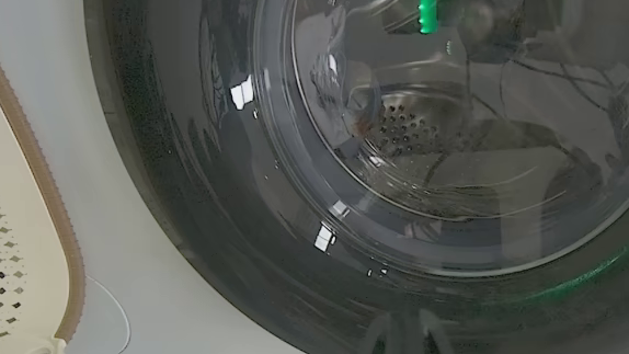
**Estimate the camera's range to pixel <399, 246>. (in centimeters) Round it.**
42cm.

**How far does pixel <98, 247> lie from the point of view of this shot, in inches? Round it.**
19in.

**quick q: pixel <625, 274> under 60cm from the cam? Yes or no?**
Yes.

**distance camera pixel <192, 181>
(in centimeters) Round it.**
40cm.

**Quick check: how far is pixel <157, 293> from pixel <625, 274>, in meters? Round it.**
0.39m.

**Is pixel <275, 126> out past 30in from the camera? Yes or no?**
No.

